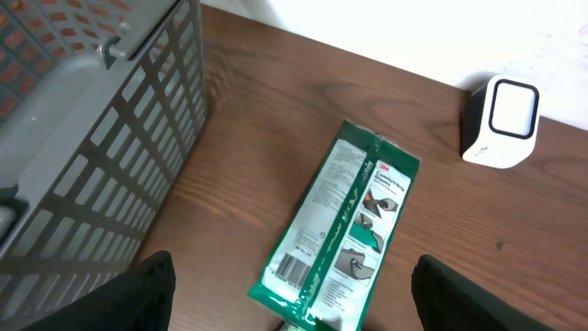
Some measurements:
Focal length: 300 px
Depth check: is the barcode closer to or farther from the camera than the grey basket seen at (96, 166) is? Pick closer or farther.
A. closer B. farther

B.

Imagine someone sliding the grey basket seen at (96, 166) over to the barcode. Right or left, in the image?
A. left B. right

B.

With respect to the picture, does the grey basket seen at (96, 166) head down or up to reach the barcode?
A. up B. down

B.

